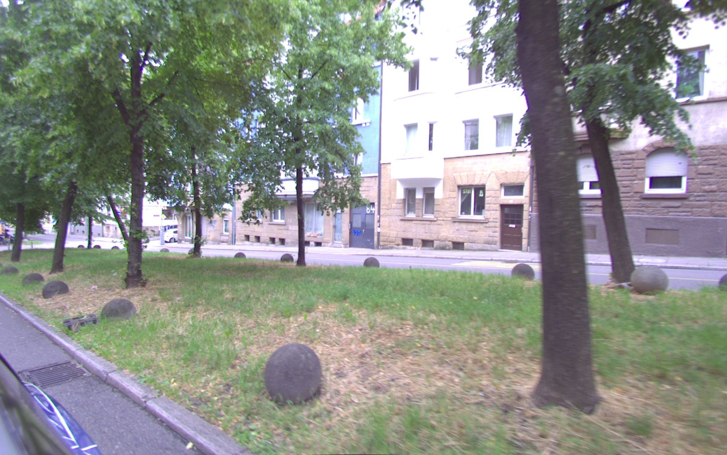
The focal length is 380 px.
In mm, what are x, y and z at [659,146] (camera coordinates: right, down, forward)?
(11201, -2868, 14021)

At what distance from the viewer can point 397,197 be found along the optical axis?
21.6 m

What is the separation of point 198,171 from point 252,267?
5.49 m

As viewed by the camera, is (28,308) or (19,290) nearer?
(28,308)

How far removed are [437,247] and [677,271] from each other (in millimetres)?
10518

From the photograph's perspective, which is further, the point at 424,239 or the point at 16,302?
the point at 424,239

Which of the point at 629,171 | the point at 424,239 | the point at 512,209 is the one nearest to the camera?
the point at 629,171

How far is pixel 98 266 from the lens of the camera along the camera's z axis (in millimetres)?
12929

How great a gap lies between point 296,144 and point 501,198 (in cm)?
1175

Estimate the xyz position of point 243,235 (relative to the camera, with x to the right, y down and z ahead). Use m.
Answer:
(-9.72, 0.74, 32.02)

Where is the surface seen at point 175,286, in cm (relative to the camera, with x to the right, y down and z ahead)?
(-394, 126, 816)

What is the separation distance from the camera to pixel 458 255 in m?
17.0

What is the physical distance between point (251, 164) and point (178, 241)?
32215 millimetres

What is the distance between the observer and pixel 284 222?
92.6 ft

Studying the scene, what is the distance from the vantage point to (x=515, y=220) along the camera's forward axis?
19.6 meters

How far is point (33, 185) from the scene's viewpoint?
17539mm

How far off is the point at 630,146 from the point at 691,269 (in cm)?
554

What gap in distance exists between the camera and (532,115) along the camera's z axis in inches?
113

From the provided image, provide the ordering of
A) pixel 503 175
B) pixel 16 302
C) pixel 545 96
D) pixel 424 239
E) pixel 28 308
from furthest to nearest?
pixel 424 239
pixel 503 175
pixel 16 302
pixel 28 308
pixel 545 96

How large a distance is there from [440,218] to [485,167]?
3404 mm

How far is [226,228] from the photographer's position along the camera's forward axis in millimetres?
34748

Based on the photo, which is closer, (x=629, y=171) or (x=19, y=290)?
(x=19, y=290)

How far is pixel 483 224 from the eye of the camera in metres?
18.3
